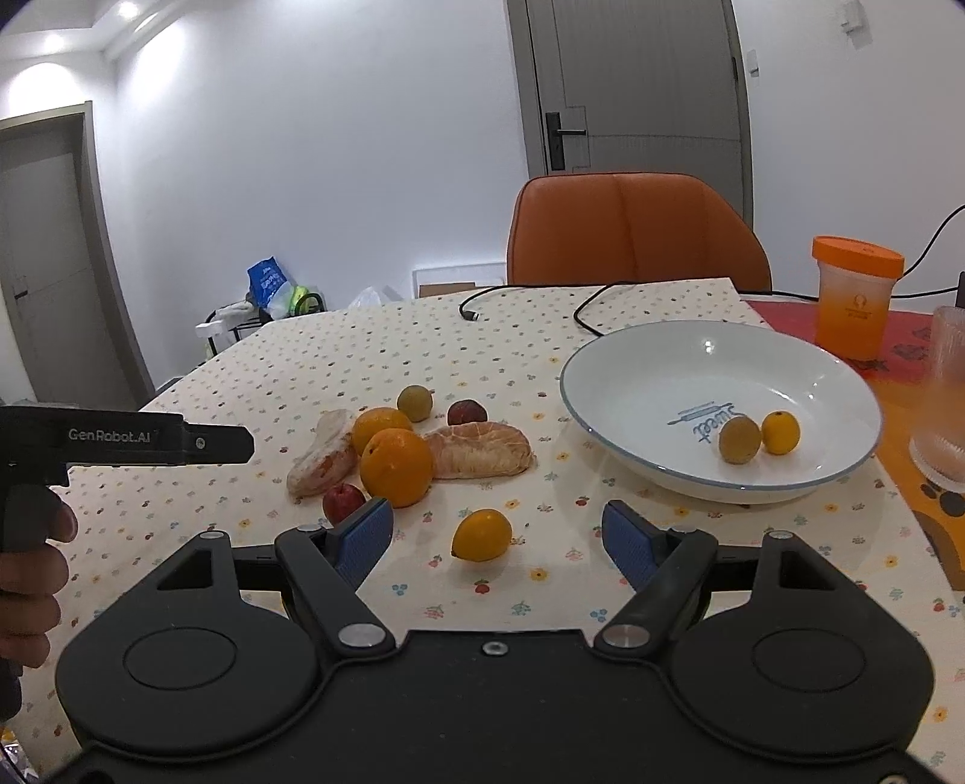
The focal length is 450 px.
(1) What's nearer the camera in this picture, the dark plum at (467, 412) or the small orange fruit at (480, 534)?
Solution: the small orange fruit
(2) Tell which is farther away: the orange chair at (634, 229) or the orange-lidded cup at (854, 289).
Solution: the orange chair
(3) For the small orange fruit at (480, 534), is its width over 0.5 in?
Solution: yes
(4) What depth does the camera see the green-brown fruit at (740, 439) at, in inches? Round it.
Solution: 8 in
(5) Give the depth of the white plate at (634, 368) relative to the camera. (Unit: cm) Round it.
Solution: 31 cm
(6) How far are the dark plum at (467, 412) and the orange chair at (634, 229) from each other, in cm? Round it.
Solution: 57 cm
